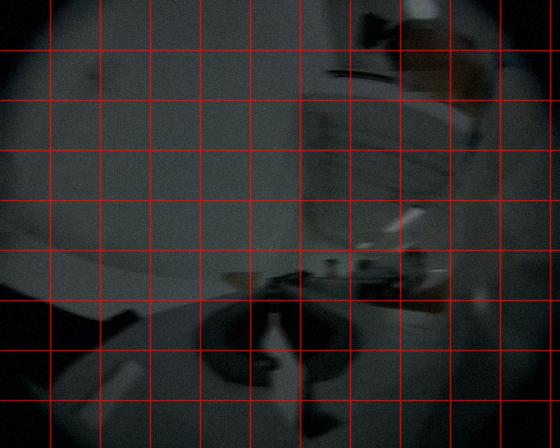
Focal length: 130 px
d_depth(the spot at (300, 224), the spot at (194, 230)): 8.4 ft
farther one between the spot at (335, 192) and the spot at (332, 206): the spot at (332, 206)
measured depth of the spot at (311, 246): 14.4 ft
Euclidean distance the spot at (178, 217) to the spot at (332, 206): 10.9 ft
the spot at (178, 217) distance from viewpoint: 1.6 ft
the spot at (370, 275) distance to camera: 0.6 ft
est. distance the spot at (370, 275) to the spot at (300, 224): 9.9 ft
